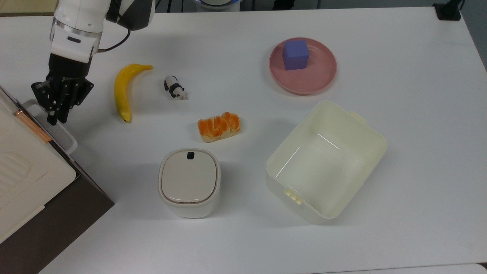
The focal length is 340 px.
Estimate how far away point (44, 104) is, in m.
0.675
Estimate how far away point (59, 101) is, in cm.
69.7
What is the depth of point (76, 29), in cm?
61.6
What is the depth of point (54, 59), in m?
0.649
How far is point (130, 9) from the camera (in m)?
0.694
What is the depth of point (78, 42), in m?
0.613
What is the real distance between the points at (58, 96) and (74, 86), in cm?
3.6
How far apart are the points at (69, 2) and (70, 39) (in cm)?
6.1
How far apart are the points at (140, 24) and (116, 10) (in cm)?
5.4
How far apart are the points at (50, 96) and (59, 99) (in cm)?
2.4
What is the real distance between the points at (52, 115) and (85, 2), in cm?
26.0
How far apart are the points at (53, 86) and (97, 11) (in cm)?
17.7
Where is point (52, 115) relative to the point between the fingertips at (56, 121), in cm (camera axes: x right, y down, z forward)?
0.8, -1.2, -2.8
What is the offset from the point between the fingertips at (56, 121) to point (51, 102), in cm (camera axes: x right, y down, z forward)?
0.8, -4.0, -3.3
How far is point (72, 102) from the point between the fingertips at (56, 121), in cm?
5.7
